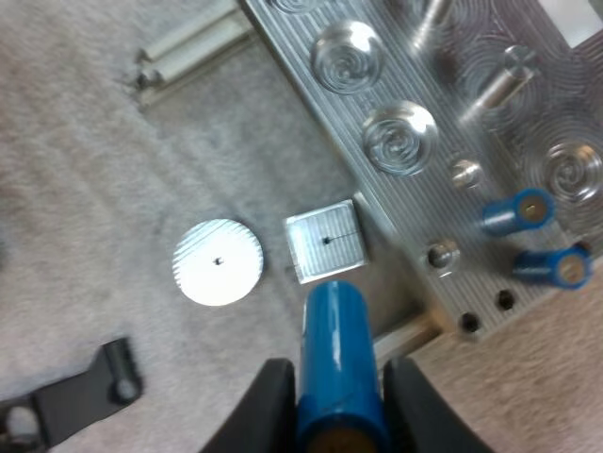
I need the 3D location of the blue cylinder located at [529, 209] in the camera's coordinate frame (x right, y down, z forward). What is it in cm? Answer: (9.8, -1.2, 25.7)
